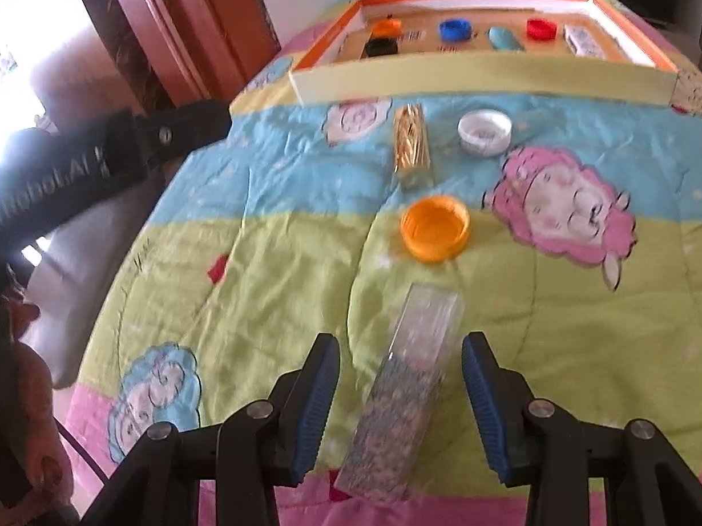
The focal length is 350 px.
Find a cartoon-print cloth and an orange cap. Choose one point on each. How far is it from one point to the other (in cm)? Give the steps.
Cartoon-print cloth: at (640, 263), depth ≈ 13.5 cm
Orange cap: at (434, 225), depth ≈ 16.3 cm
Difference in the image plane ≈ 9.7 cm
Depth difference = 16.3 - 13.5 = 2.8 cm
Total distance = √(difference in the image plane² + depth difference²) = √(9.7² + 2.8²) = 10.1 cm
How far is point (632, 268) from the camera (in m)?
0.135
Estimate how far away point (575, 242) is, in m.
0.149
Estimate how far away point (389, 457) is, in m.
0.095
